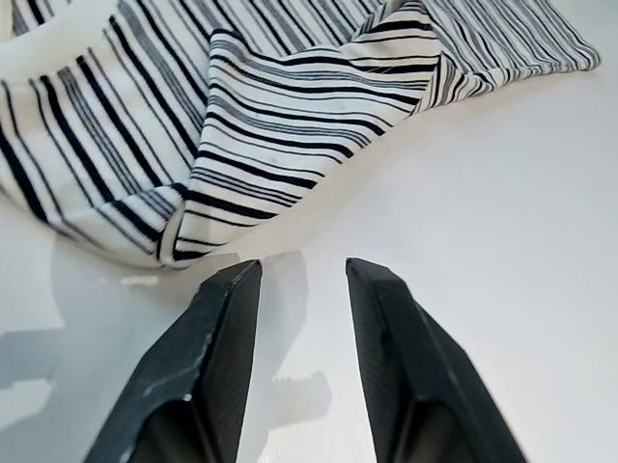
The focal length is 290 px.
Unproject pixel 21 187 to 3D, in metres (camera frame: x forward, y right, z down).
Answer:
(0.110, -0.109, -0.023)

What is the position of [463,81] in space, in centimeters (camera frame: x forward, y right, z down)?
(19.6, 10.5, -11.1)

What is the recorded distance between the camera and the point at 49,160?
4.55 inches

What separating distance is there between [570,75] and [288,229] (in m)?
0.304

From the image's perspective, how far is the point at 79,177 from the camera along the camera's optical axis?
11.7cm

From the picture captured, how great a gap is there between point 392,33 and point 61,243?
201mm

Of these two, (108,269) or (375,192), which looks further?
(375,192)

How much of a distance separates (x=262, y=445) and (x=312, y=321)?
0.050 metres

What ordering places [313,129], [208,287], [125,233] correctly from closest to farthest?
[208,287], [125,233], [313,129]

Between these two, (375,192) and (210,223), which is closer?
(210,223)

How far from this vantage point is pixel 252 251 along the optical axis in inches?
5.18

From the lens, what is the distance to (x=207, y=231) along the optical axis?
0.396 feet

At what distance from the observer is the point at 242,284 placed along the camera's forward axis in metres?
0.079

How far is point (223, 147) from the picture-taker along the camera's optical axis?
13.0 cm

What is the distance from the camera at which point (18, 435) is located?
0.303 feet

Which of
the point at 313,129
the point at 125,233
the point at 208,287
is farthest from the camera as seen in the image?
the point at 313,129

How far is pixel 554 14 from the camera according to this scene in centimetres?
28.0

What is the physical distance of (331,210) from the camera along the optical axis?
150 mm

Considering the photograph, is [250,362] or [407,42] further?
[407,42]

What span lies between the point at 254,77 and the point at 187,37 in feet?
0.130

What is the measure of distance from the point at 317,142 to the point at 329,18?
0.323ft

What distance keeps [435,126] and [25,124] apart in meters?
0.211

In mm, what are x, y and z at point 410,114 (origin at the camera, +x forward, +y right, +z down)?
(181, 64, -82)
